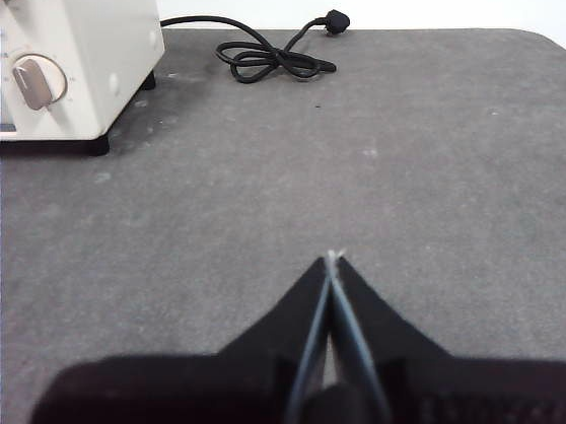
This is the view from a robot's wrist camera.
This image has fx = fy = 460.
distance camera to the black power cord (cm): 56
